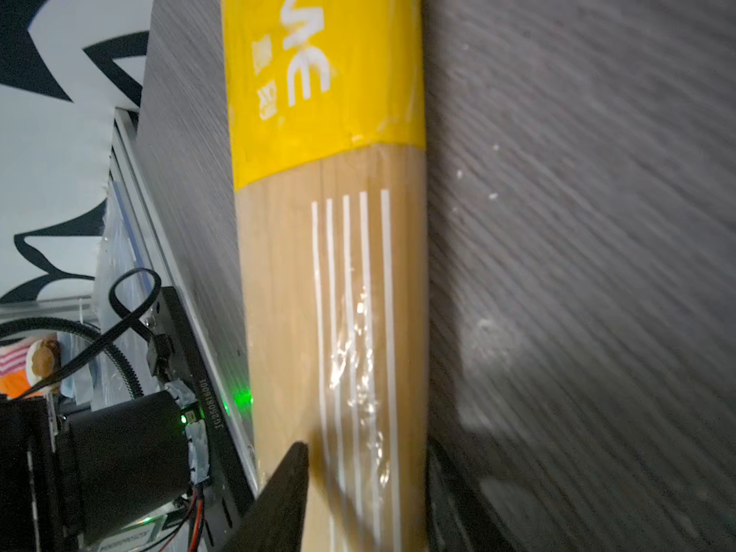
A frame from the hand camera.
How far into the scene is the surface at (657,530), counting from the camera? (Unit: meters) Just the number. 0.062
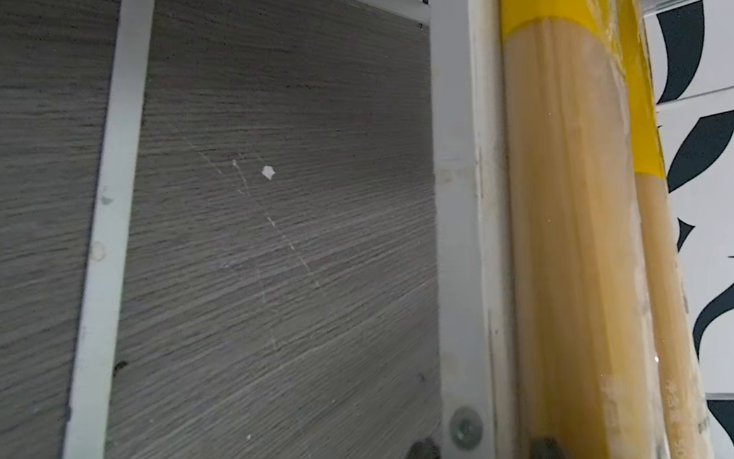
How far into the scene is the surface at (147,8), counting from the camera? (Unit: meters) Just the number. 0.232
